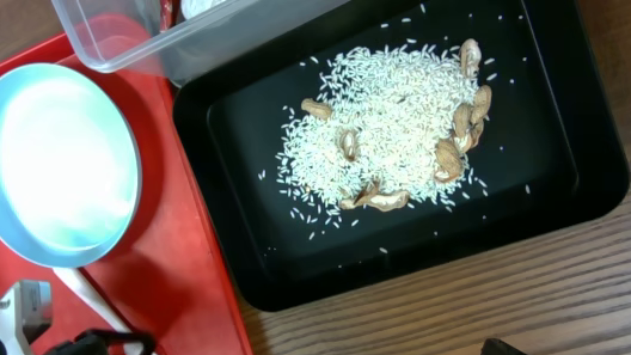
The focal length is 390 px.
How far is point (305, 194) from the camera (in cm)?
31.6
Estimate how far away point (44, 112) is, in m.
0.358
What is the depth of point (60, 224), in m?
0.373
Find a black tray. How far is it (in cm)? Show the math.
Position in the image: (561, 157)
Edges: (201, 189), (596, 72)
Size in pixels = √((596 − 201)² + (189 − 72)²) = 412 px
Physical size ≈ 27.1 cm
Depth = focal length × physical size ÷ size in pixels = 390 × 27.1 ÷ 412 = 25.7 cm
